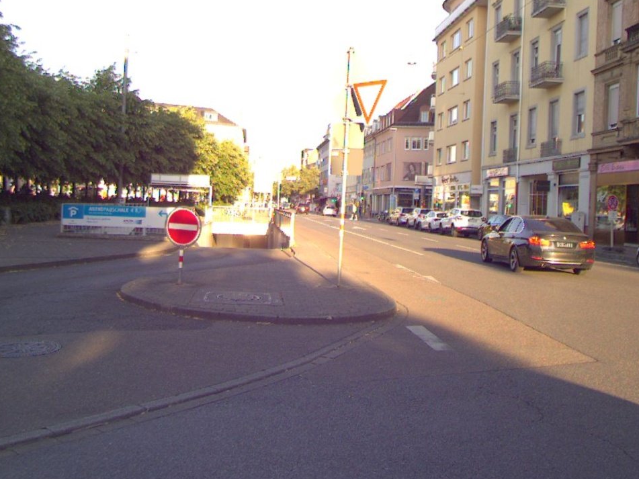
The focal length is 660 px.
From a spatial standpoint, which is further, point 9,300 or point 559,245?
point 559,245

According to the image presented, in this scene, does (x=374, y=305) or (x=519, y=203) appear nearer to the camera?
(x=374, y=305)

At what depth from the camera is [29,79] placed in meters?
25.8

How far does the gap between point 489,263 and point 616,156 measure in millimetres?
16333

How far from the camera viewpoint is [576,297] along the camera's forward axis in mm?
11605

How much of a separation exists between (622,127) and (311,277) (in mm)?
21157

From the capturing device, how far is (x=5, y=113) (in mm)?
21376

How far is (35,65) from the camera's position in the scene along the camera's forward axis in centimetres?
3035

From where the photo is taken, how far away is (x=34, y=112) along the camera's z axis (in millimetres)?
27216

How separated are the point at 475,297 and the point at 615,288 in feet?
10.9

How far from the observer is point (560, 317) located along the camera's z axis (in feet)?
31.0

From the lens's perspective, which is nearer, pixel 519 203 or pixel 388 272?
pixel 388 272

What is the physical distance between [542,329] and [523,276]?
6.20 meters

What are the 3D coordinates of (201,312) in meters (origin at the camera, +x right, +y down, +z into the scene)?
(-1.57, 0.92, 8.77)

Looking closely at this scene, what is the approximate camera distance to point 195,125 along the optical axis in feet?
167

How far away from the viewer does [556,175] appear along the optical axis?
37.5 metres

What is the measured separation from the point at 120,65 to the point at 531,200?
100ft

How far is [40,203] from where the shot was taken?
101ft

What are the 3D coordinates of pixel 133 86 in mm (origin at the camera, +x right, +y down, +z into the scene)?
(-11733, -9250, 40671)

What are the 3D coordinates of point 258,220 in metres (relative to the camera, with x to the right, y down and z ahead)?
(-3.89, -1.19, 41.46)

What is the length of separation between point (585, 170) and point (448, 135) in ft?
77.9

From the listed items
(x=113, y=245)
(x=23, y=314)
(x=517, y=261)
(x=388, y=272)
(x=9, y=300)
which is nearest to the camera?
(x=23, y=314)

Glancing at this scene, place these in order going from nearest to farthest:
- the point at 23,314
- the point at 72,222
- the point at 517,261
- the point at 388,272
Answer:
the point at 23,314, the point at 388,272, the point at 517,261, the point at 72,222
